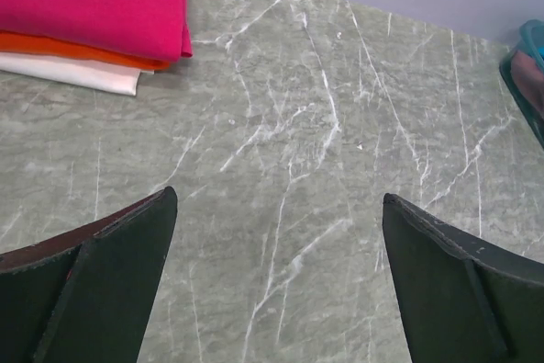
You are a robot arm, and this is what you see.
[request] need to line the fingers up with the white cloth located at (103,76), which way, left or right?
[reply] left
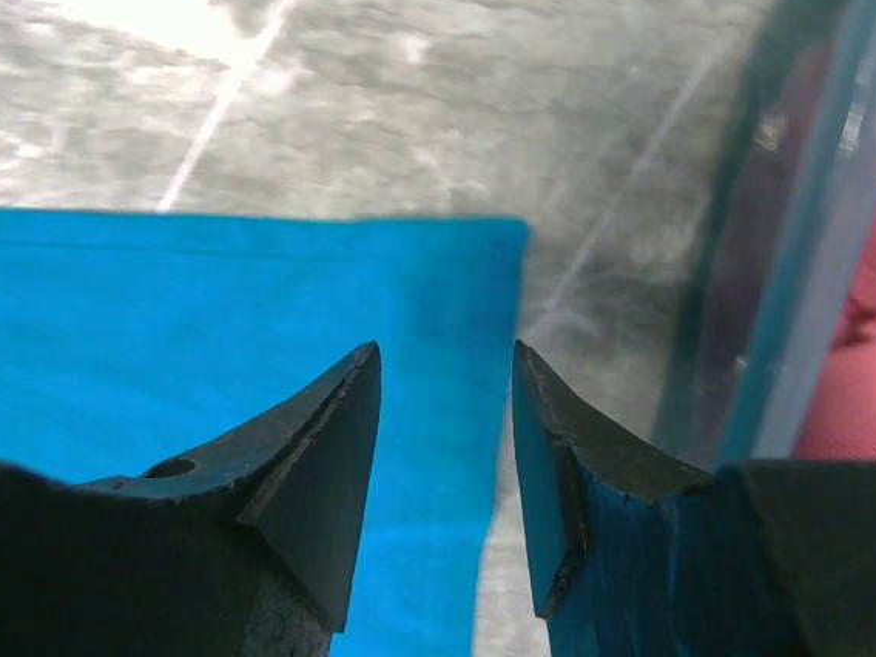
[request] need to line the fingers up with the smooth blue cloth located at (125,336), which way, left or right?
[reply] left
